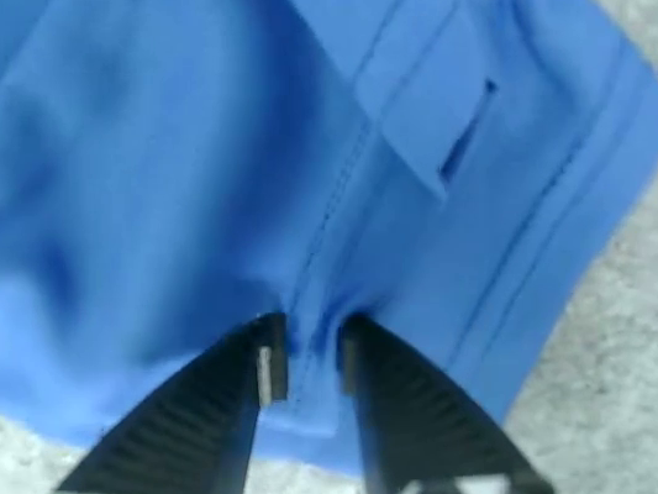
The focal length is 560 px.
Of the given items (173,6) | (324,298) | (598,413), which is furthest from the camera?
(598,413)

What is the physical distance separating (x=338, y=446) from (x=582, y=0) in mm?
105

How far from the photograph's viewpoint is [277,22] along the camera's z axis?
9.6cm

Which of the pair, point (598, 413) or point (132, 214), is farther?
point (598, 413)

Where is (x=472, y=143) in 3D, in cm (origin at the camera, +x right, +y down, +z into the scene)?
(2.7, -1.9, 10.5)

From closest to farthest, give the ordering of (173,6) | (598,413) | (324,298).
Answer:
1. (173,6)
2. (324,298)
3. (598,413)

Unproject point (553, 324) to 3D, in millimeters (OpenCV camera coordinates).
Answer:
(51, 17, 128)

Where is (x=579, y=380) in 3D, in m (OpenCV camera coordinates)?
(0.061, 0.033, 0.138)

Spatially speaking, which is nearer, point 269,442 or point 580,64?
point 580,64

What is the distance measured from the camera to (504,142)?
105 mm

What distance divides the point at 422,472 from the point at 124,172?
0.238ft

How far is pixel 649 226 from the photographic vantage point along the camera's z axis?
0.394 feet

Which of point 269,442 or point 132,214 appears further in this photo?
point 269,442

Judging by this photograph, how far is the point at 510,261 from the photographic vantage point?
11.5 centimetres

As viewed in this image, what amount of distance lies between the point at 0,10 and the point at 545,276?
11.3 cm

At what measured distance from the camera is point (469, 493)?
0.08 metres

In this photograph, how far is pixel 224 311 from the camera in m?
0.12

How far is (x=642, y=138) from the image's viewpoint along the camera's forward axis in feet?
0.35

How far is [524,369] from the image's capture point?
131 millimetres

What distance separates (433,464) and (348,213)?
0.163 ft

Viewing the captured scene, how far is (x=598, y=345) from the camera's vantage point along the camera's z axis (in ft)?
0.44

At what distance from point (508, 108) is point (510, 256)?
0.099ft

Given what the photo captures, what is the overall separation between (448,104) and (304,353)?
2.36 inches
